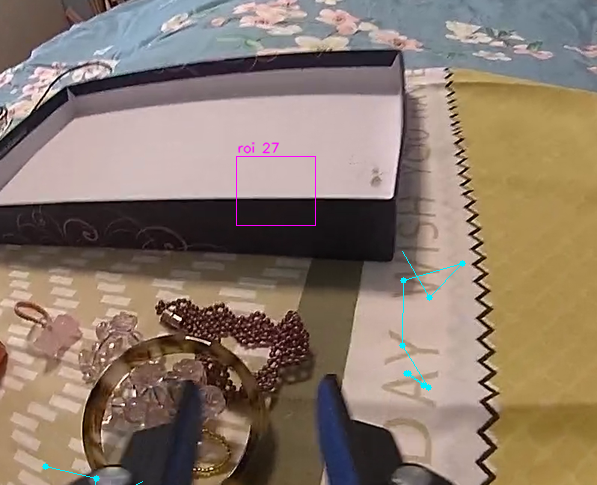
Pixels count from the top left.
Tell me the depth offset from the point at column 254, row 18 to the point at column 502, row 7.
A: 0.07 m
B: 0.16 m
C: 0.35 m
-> B
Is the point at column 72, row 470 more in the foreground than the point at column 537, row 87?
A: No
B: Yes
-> B
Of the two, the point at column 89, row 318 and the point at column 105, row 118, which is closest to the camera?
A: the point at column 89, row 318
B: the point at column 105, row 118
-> A
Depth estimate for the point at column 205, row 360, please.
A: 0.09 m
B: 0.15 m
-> B
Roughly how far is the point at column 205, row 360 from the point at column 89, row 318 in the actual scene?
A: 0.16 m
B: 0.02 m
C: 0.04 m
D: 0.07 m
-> D
